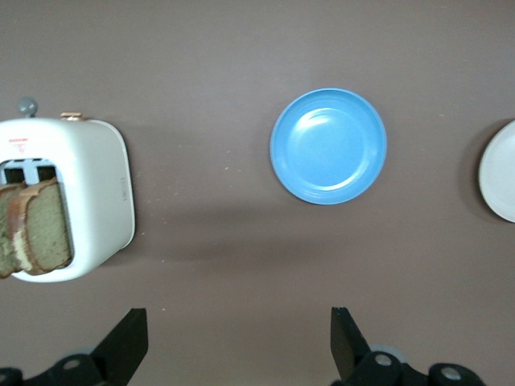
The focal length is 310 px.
Given the slice and the blue plate at x=327, y=142, the object that is smaller in reality is the slice.
The vertical direction in the picture that takes the slice to the blue plate at x=327, y=142 is up.
If the slice were picked up and set down at the blue plate at x=327, y=142, it would have traveled across the image to the right.
the depth move for the slice to reach the blue plate at x=327, y=142, relative to the camera, is farther
